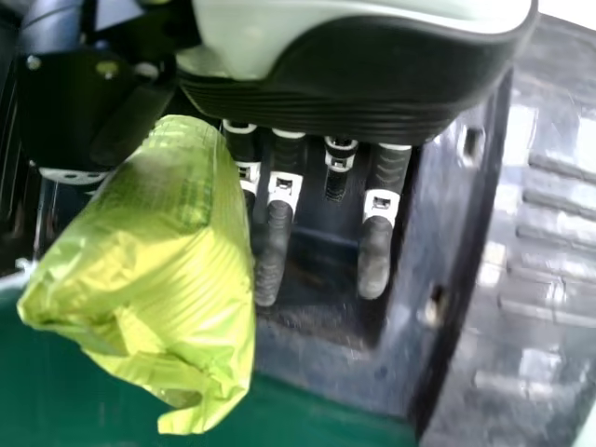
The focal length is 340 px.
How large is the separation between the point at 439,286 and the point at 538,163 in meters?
0.086

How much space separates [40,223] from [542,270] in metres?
0.403

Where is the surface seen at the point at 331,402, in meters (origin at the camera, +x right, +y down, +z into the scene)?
(0.013, 0.130, 0.196)

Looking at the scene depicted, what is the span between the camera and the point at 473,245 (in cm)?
16.0

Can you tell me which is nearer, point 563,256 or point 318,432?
point 563,256

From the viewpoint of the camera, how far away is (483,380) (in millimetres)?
146

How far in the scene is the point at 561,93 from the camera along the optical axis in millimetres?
138

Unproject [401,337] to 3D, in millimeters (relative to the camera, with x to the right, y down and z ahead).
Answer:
(53, 80, 186)

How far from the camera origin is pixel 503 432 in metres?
0.140

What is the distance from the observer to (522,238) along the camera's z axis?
144 millimetres

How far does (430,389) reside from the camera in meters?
0.164

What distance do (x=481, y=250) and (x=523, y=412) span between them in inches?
3.83

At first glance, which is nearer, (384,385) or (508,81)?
(508,81)

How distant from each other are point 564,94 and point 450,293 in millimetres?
124

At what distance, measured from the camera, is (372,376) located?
18.9 centimetres

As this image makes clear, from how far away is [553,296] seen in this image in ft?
0.455
